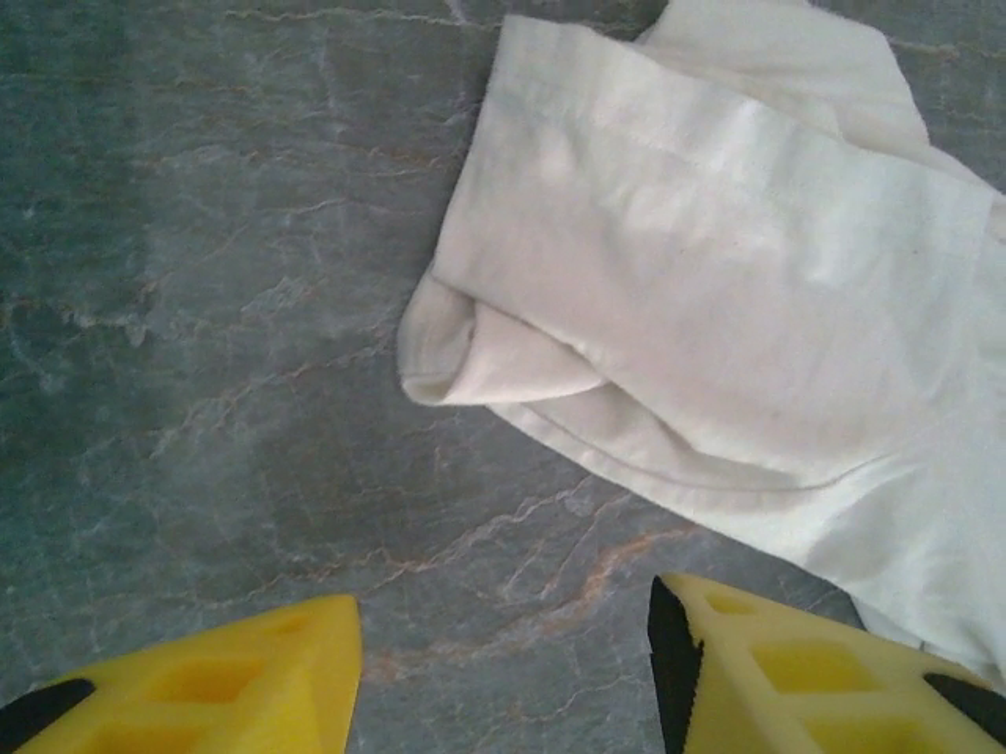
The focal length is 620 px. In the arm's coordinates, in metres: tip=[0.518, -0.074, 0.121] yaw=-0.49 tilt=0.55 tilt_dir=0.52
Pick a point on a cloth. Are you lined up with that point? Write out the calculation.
Cloth: at (714, 274)
Where the gripper would land: (406, 493)
Error right in the image ≈ 0.090 m
Error up in the image ≈ 0.066 m
Image right, in the arm's axes = (cos(yaw), sin(yaw)) = (cos(-0.49), sin(-0.49)) = (0.882, -0.471)
Image up, in the arm's axes = (-sin(yaw), cos(yaw)) = (0.471, 0.882)
Move = error right · image right + error up · image up = 0.090 · (0.882, -0.471) + 0.066 · (0.471, 0.882) = (0.110, 0.016) m
New position = tip + move = (0.518, -0.074) + (0.110, 0.016) = (0.628, -0.058) m
Distance to move = √(0.110² + 0.016²) = 0.111 m
Lined up (within 0.02 m)? 0.111 ≥ 0.02, so no
